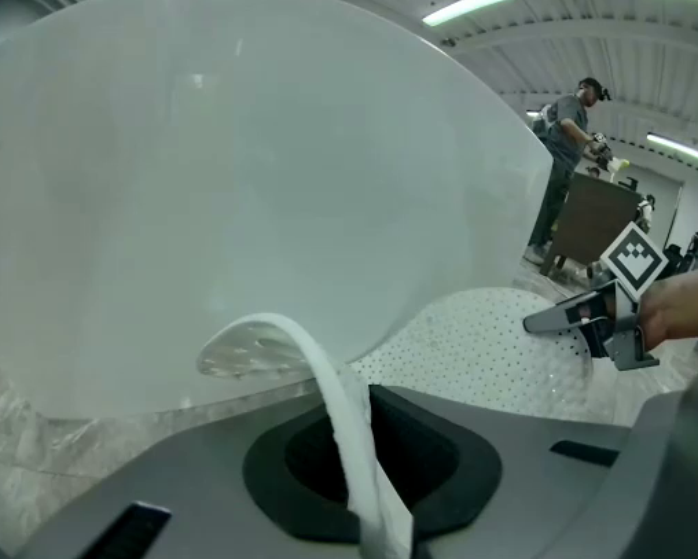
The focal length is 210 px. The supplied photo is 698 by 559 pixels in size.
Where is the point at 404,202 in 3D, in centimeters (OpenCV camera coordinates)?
(8.5, -12.0, 30.4)

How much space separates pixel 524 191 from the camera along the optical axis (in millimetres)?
441

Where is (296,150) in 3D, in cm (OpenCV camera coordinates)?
(-6.1, -14.5, 21.2)

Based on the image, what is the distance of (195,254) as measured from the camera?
0.21 m

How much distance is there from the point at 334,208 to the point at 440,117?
8.75 inches

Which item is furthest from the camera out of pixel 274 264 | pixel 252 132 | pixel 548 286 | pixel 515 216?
pixel 548 286

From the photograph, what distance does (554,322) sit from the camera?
0.18 m

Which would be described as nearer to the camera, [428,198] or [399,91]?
[399,91]

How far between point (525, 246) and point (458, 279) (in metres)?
0.39

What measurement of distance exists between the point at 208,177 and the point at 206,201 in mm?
25

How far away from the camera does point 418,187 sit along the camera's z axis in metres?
0.30

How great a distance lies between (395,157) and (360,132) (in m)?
0.06

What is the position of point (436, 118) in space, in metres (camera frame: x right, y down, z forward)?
(0.129, -0.246, 0.255)

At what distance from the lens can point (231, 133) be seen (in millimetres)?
176

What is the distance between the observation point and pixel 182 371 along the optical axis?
0.26 m

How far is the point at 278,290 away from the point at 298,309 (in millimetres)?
46

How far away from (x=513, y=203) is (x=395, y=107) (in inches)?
16.77

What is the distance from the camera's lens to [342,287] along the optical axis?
12.82 inches

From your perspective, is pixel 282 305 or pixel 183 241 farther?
pixel 282 305

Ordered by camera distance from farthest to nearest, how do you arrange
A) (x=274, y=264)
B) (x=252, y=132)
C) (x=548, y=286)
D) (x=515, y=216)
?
(x=548, y=286)
(x=515, y=216)
(x=274, y=264)
(x=252, y=132)

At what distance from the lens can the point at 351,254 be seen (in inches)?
12.02

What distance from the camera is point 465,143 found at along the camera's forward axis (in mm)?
295

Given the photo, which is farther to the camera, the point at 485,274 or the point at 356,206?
the point at 485,274
